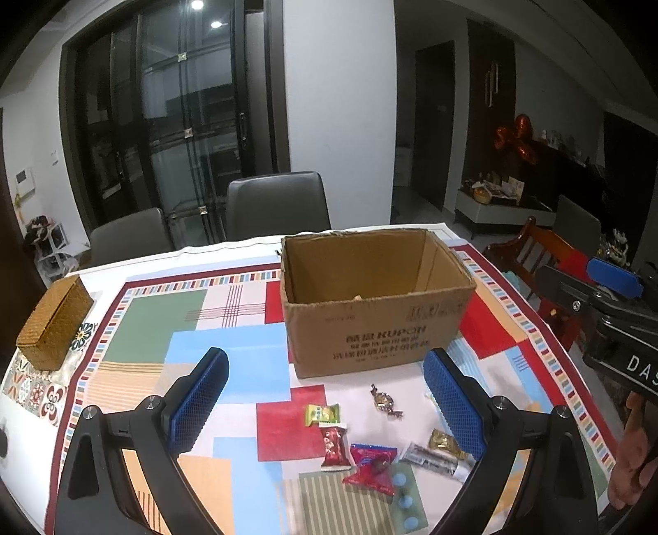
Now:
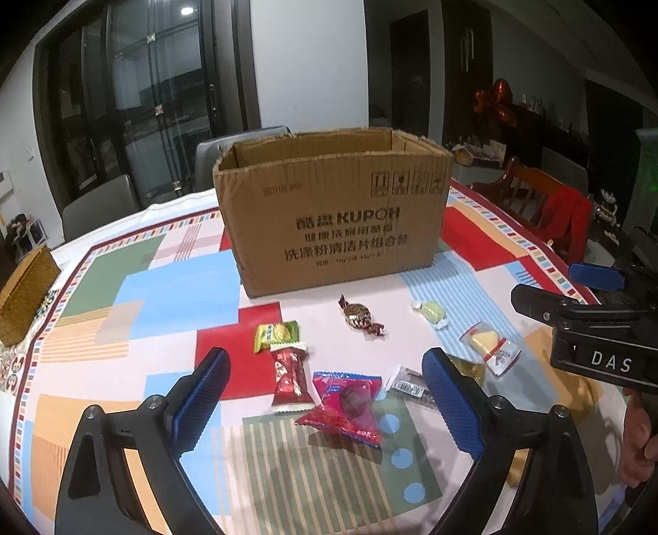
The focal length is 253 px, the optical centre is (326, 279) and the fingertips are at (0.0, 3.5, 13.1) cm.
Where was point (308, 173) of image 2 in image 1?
[362, 309]
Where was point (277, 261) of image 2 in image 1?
[326, 359]
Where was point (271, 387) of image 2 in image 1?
[320, 453]
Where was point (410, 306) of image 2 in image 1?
[423, 394]
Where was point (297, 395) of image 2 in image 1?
[340, 461]
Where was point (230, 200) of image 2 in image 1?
[296, 323]
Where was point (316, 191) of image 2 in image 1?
[365, 320]
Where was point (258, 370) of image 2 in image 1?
[308, 439]
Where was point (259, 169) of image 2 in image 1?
[324, 306]
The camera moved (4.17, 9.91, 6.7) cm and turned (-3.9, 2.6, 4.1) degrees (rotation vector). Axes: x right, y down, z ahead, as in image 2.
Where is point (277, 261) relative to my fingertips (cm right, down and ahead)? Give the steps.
Match in image 1: (326, 359)
Lens distortion: small
Corrected for the turn = (326, 359) rotated by (3.9, -2.6, -4.1) degrees = (320, 341)
Parallax in y = 341 - 261 = 80 px
Pixels from centre = 341 - 279 = 62 px
Depth = (focal length * move down - pixels from centre * move ahead) / parallax = (253 * 9.91 - 62 * 6.7) / 80 = (2507.23 - 415.4) / 80 = 2091.83 / 80 = 26.1 cm
Right of the camera = (x - centre x) * depth / focal length = (277 - 326) * 26.1 / 253 = -5.1 cm
Down from the camera = (y - centre y) * depth / focal length = (261 - 279) * 26.1 / 253 = -1.9 cm
From the fingertips = (right, down, depth) - fingertips = (-5.1, -1.9, 26.1) - (0.0, 3.5, 13.1) = (-5.1, -5.4, 13.0) cm
Would the fingertips close on that exact spot? no
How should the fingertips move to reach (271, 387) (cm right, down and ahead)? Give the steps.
Match in image 1: (320, 453)
Lens distortion: too large to triangulate
Depth by eye ~ 20.2 cm
Right of the camera ~ -4.8 cm
Down from the camera ~ 9.3 cm
From the fingertips = (right, down, depth) - fingertips = (-4.8, 9.3, 20.2) - (0.0, 3.5, 13.1) = (-4.8, 5.8, 7.1) cm
Would the fingertips close on that exact spot? no
